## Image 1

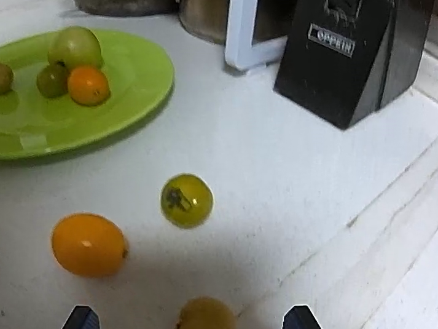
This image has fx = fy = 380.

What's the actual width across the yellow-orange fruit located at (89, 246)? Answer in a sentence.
It's about 39 mm across.
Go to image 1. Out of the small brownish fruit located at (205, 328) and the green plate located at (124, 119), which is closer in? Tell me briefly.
Looks like the small brownish fruit.
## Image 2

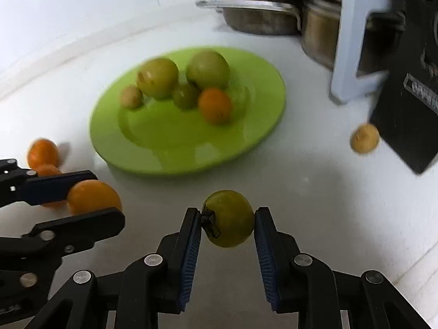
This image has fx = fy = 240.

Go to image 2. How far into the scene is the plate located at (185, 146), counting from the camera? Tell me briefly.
About 217 mm from the camera.
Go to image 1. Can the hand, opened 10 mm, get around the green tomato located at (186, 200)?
No.
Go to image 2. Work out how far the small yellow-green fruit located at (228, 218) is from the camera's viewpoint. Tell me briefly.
110 mm or so.
